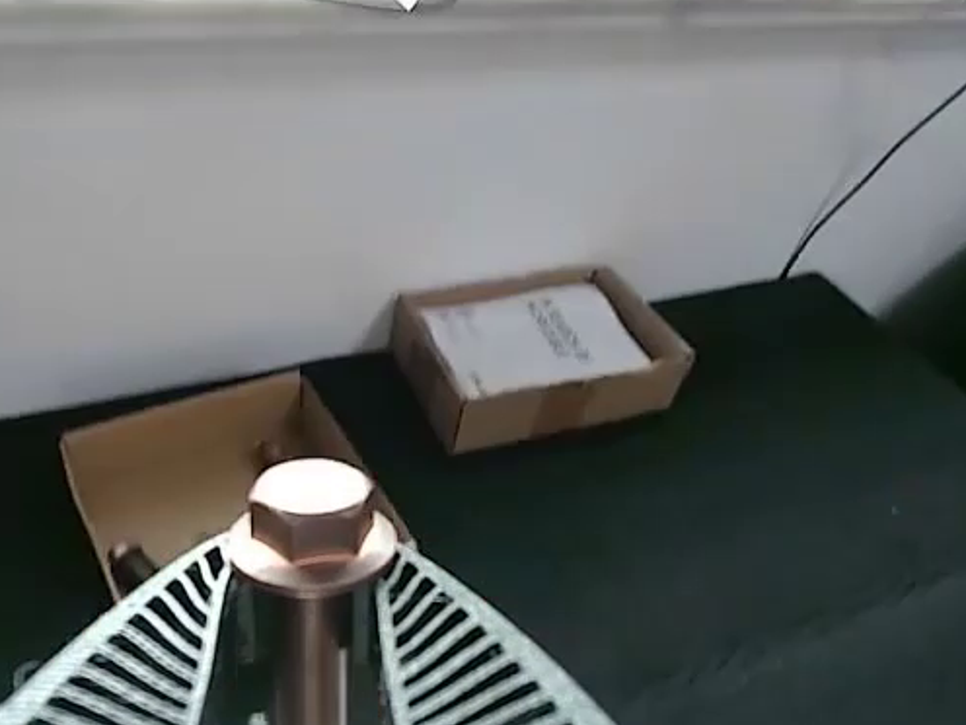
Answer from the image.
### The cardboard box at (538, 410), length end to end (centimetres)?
18.9 centimetres

